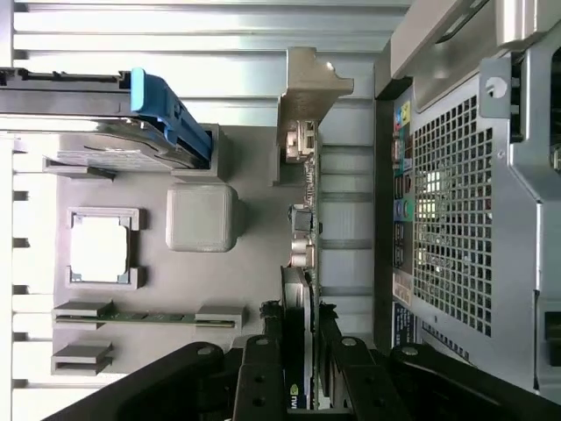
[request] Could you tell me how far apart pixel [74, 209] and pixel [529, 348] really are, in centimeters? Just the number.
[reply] 29.8
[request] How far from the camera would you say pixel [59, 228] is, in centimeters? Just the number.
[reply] 28.1
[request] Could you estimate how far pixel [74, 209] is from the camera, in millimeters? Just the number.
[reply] 271
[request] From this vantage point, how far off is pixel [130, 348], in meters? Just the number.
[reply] 0.283
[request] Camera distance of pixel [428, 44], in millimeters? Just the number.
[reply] 192
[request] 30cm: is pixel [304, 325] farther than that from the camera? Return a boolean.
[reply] False
